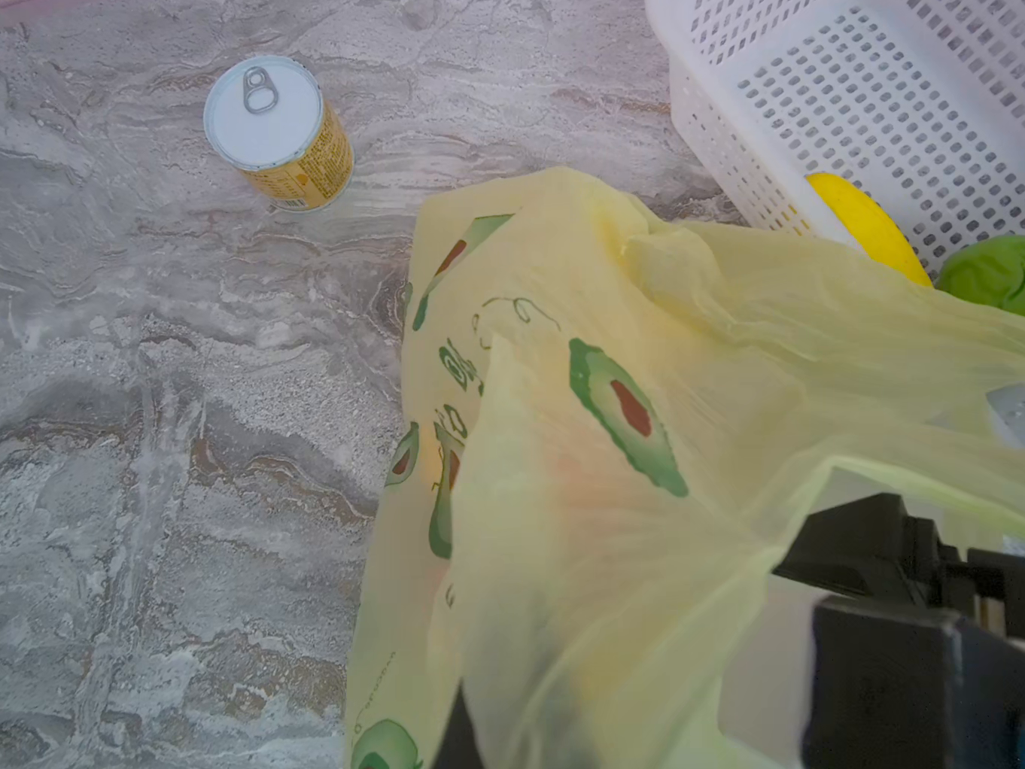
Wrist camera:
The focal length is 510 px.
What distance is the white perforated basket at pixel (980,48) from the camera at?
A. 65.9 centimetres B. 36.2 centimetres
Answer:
B
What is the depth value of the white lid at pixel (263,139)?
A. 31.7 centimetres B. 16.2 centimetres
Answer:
A
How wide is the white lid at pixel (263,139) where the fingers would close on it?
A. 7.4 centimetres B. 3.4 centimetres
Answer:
A
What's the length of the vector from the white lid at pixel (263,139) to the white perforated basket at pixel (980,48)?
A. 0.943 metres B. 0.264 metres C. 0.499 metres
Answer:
C
